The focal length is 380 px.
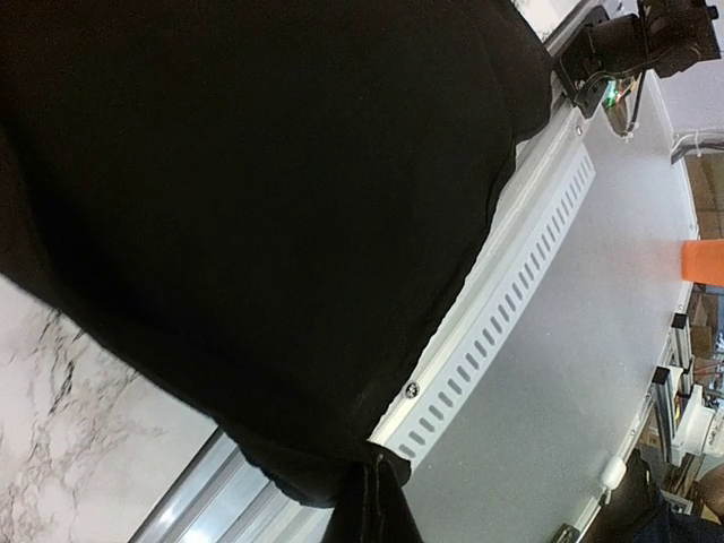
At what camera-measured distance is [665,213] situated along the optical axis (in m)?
0.447

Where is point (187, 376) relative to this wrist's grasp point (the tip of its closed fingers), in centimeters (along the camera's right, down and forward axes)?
(-8.1, -1.0, 5.9)

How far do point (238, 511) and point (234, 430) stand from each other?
0.226 feet

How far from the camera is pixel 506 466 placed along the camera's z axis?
0.289m

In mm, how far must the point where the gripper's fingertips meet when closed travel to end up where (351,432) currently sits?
118

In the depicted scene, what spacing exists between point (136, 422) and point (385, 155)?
0.183 metres

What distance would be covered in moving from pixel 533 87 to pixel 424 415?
247mm

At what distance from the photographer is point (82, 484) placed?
13.4 cm

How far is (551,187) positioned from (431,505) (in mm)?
267

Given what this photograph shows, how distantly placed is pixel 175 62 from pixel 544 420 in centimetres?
37.8

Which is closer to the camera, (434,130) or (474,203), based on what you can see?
(434,130)

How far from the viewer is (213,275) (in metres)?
0.157

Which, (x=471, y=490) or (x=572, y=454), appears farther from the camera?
(x=572, y=454)

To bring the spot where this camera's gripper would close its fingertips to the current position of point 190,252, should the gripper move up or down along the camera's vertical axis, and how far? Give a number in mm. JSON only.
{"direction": "up", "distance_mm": 64}

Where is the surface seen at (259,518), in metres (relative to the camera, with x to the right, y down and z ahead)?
(-0.063, 0.138, 0.185)

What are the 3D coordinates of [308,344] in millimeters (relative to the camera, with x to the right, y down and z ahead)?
(-30, 32, 184)

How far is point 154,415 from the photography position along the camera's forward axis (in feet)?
0.505

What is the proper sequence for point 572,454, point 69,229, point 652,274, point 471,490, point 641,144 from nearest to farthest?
point 69,229, point 471,490, point 572,454, point 641,144, point 652,274

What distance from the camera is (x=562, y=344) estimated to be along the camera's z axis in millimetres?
310

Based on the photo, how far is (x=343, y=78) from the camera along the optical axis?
6.88 inches

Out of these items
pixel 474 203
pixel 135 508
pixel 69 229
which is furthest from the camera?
pixel 474 203

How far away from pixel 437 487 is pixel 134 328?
228mm

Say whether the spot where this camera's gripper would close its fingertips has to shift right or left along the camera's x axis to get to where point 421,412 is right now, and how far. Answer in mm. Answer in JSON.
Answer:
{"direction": "right", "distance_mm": 33}

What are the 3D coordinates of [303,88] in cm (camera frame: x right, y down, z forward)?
(-3.1, -9.1, 16.6)

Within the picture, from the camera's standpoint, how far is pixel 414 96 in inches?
7.64

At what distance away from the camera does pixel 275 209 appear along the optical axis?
16.7 centimetres

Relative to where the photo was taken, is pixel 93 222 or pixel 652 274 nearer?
pixel 93 222
